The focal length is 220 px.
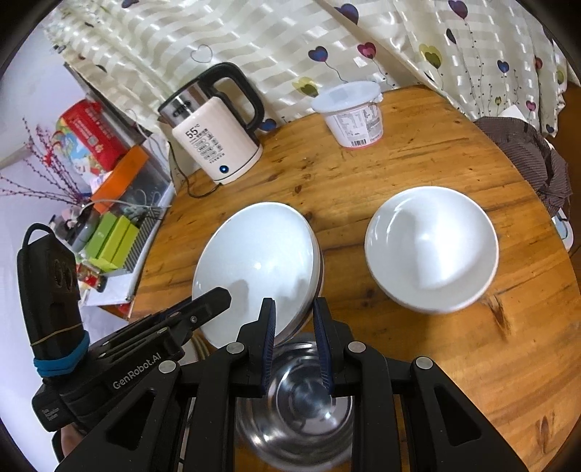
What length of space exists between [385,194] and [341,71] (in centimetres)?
41.2

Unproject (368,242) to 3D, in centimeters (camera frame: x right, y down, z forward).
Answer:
(6.2, -0.3, 17.0)

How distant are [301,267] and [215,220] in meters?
0.30

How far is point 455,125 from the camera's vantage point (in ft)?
0.86

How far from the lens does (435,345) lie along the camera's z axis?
15.1 cm

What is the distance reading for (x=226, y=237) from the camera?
0.18m

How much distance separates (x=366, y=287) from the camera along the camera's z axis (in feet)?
0.70

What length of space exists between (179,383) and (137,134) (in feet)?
2.90

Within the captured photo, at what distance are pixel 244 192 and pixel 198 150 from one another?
0.450ft

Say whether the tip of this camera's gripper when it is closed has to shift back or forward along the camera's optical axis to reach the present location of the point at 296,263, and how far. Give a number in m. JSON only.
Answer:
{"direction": "forward", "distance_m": 0.036}

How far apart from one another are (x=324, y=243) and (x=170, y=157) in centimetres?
53.6

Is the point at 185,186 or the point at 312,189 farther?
the point at 185,186

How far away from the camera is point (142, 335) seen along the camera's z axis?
105 mm

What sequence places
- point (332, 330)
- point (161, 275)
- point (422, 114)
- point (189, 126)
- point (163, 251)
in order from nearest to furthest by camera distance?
1. point (332, 330)
2. point (422, 114)
3. point (189, 126)
4. point (161, 275)
5. point (163, 251)

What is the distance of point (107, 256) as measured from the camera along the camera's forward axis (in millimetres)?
482

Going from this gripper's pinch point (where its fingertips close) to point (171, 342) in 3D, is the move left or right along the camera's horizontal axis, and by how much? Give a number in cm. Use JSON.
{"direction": "left", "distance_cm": 6.2}

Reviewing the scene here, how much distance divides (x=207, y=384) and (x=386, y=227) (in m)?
0.17

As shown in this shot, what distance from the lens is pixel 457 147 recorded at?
23.9cm

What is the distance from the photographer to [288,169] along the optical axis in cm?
39.2

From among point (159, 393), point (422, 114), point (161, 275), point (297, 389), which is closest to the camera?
point (159, 393)

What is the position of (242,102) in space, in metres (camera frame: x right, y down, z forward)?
(-0.110, -0.333, 0.429)

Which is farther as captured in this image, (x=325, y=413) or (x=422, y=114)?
(x=422, y=114)

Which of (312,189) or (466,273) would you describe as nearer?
(466,273)

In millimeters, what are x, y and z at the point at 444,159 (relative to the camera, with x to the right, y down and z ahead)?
(217, -123, 242)

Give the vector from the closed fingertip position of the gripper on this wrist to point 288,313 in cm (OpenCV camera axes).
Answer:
(-0.2, 0.9, 1.9)

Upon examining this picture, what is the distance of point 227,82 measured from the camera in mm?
374

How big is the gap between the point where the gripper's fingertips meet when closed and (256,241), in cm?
7.3
